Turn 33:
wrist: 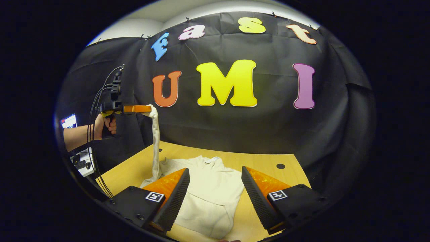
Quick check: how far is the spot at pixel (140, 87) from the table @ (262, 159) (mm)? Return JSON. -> {"value_mm": 1196}
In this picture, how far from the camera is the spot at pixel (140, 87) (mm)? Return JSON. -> {"value_mm": 775}
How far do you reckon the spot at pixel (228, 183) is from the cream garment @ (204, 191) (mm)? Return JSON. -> {"value_mm": 112}
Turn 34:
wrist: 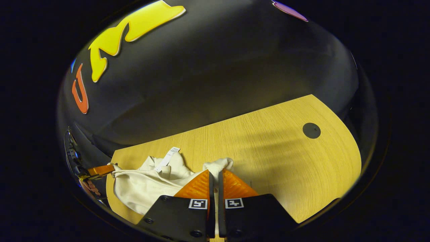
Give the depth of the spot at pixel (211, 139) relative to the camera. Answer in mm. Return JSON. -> {"value_mm": 298}
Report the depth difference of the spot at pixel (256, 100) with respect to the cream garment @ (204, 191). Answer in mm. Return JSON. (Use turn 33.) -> {"value_mm": 190}
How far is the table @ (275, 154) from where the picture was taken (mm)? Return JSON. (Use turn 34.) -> {"value_mm": 201}
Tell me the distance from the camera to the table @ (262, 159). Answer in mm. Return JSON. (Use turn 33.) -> {"value_mm": 597}
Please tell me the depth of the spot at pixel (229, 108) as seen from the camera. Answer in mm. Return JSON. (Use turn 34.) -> {"value_mm": 308}
